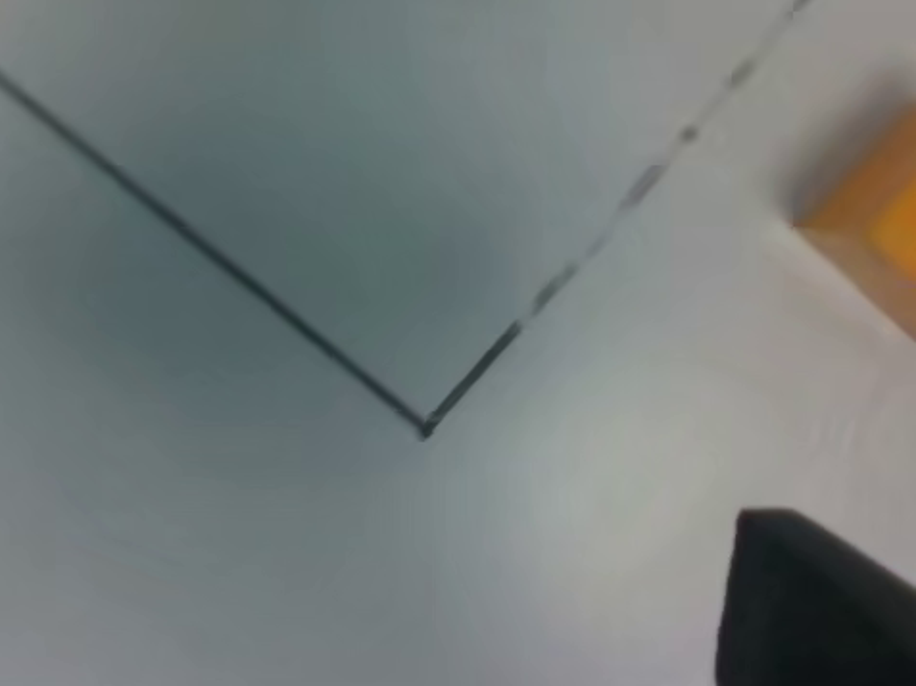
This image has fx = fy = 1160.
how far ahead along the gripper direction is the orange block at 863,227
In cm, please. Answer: about 13.8 centimetres
